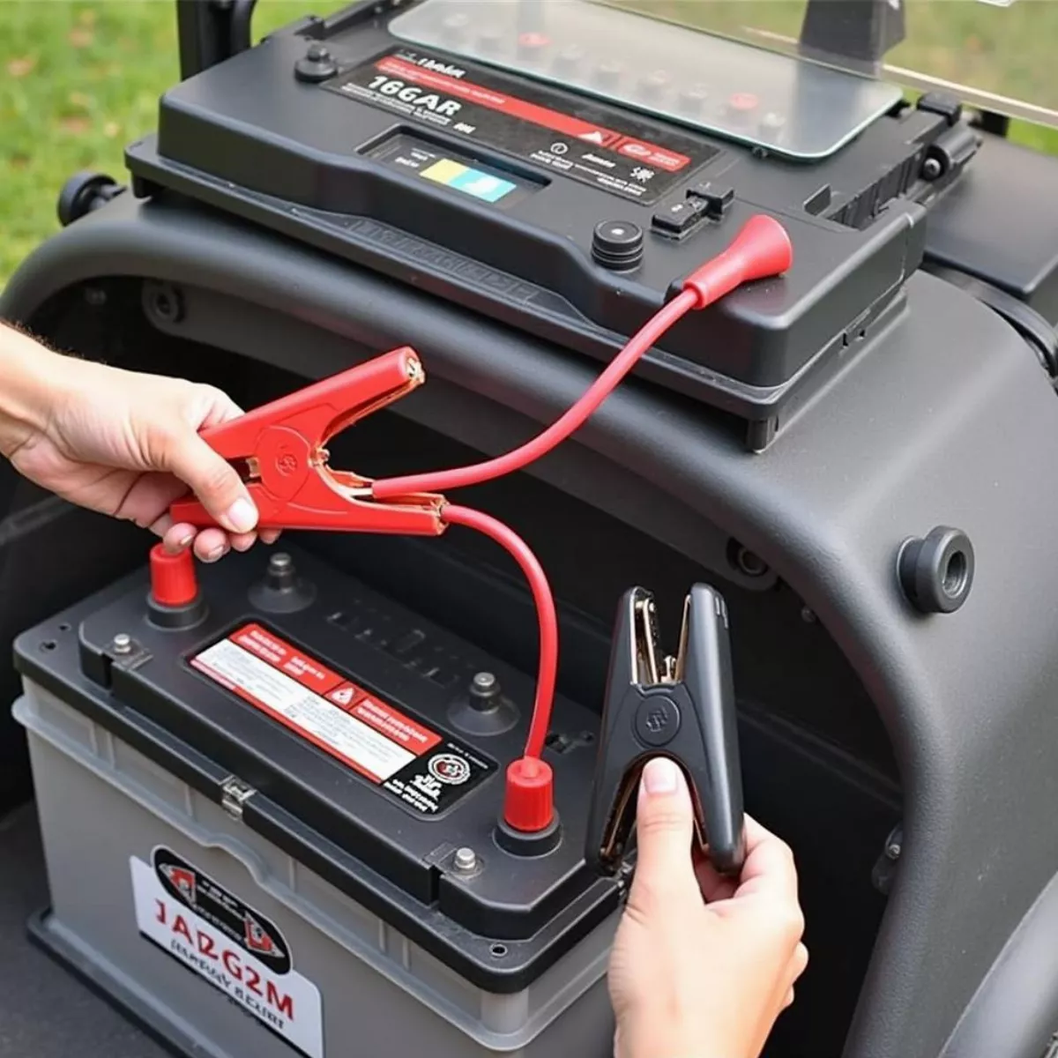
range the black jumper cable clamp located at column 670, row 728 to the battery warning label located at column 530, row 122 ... 0.4 meters.
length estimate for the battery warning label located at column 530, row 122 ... 0.2 meters.
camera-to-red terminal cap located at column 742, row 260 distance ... 1.3 meters.
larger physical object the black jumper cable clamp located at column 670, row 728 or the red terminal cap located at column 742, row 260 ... The black jumper cable clamp.
